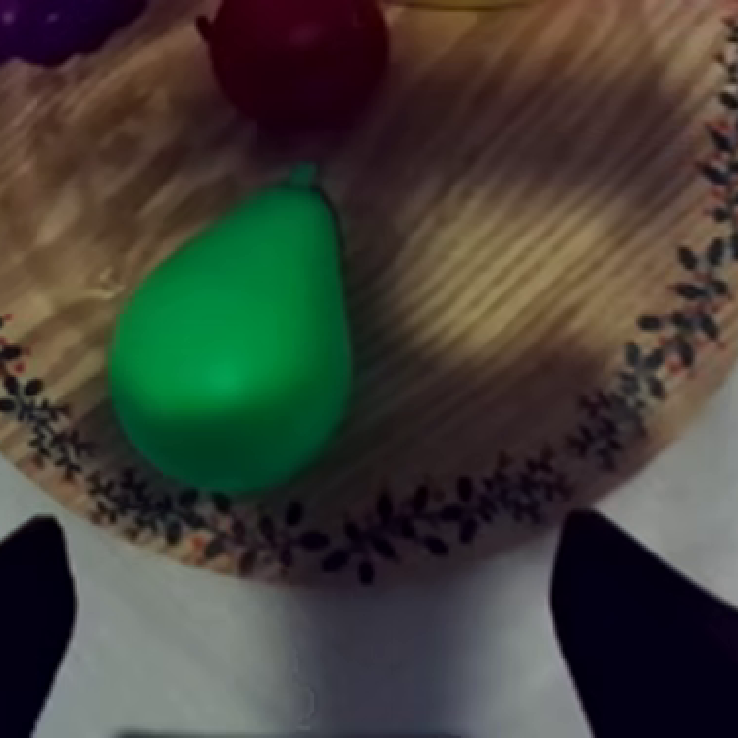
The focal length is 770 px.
<question>What does the pear measure across?
1) 0.06 m
2) 0.02 m
3) 0.04 m</question>
<answer>1</answer>
<question>Distance of the pear from the lens?
1) 0.18 m
2) 0.25 m</question>
<answer>1</answer>
